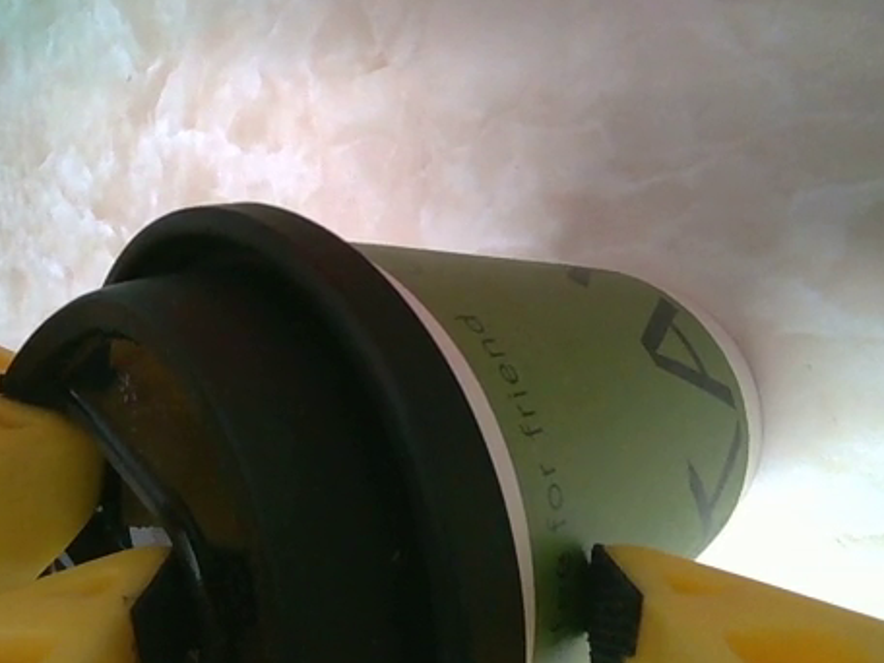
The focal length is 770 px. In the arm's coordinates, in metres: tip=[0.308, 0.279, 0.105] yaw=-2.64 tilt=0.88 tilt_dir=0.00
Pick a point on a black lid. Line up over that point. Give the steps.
Black lid: at (264, 392)
Where the gripper would land: (393, 583)
Error right in the image ~ 0.002 m
Error up in the image ~ 0.026 m
Image right, in the arm's axes = (cos(yaw), sin(yaw)) = (cos(-2.64), sin(-2.64)) = (-0.877, -0.481)
Image up, in the arm's axes = (-sin(yaw), cos(yaw)) = (0.481, -0.877)
Move = error right * image right + error up * image up = 0.002 * (-0.877, -0.481) + 0.026 * (0.481, -0.877) = (0.011, -0.024) m
Goal = tip + move = (0.308, 0.279) + (0.011, -0.024) = (0.319, 0.255) m
Distance to move = sqrt(0.011**2 + (-0.024)**2) = 0.026 m
Lined up to begin with (within 0.02 m)? 0.026 >= 0.02, so no
